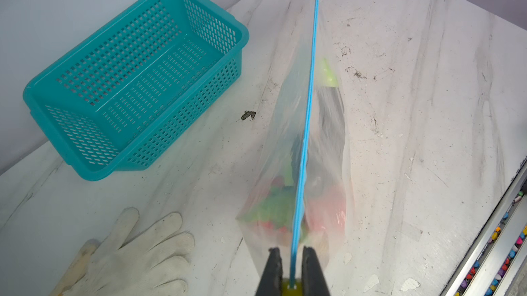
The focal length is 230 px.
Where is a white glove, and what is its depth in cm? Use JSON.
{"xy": [132, 281], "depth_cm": 36.2}
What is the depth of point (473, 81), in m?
0.48
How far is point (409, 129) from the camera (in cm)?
44.3
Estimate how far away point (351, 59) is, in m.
0.52
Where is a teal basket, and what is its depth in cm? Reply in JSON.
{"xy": [114, 101], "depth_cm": 50.8}
